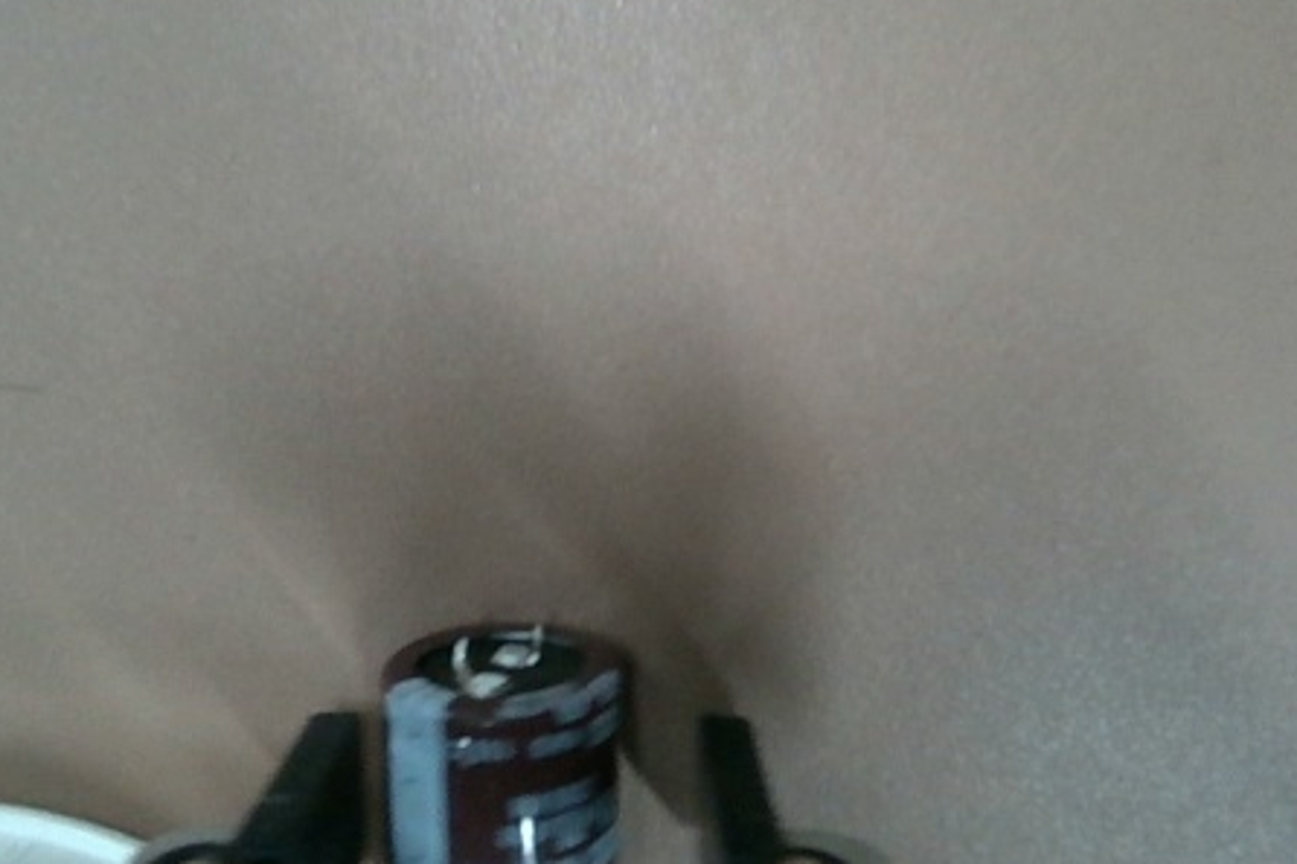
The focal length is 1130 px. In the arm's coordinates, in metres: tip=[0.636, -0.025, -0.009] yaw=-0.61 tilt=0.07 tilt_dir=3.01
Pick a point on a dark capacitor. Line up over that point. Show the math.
Dark capacitor: at (504, 845)
Spot straight below the gripper: (525, 813)
Gap right in the picture ≈ 0.001 m
Gap up in the picture ≈ 0.011 m (measured in the arm's xy plane; from this camera angle, the point appears below the landing spot)
Picture right, in the arm's axes = (cos(yaw), sin(yaw)) = (cos(-0.61), sin(-0.61)) = (0.820, -0.573)
Picture up, in the arm's axes = (-sin(yaw), cos(yaw)) = (0.573, 0.820)
Move = gap right × picture right + gap up × picture up = 0.001 × (0.820, -0.573) + 0.011 × (0.573, 0.820) = (0.007, 0.008) m
New position = tip + move = (0.636, -0.025) + (0.007, 0.008) = (0.643, -0.017) m
Length of the move = √(0.007² + 0.008²) = 0.011 m
Lined up to begin with (within 0.02 m)? 0.011 < 0.02, so yes
